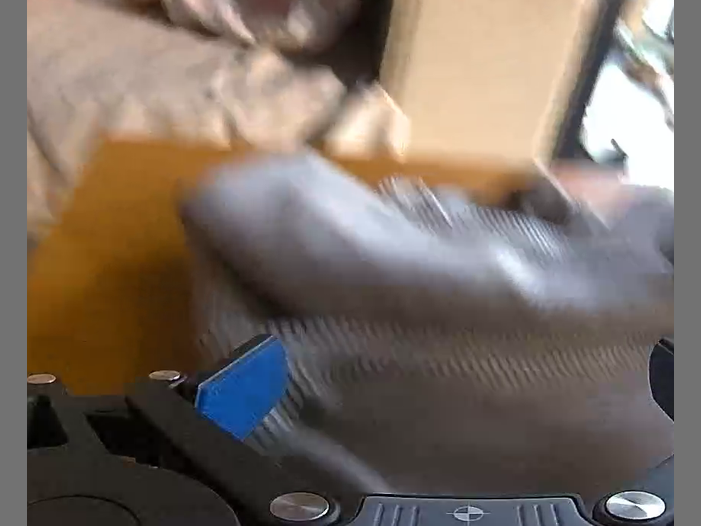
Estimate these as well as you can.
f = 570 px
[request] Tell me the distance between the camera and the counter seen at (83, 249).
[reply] 0.263 metres
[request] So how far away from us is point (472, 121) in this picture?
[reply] 0.675 metres
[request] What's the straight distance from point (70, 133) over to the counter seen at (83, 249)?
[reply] 0.446 metres
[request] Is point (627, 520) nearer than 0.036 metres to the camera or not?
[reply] no
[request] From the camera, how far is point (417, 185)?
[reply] 0.344 metres
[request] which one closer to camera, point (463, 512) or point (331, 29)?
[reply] point (463, 512)
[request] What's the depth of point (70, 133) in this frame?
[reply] 0.626 metres
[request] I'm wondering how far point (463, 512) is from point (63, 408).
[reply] 0.068 metres
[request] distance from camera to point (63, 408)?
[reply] 0.088 metres
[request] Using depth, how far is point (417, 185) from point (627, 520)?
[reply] 0.299 metres
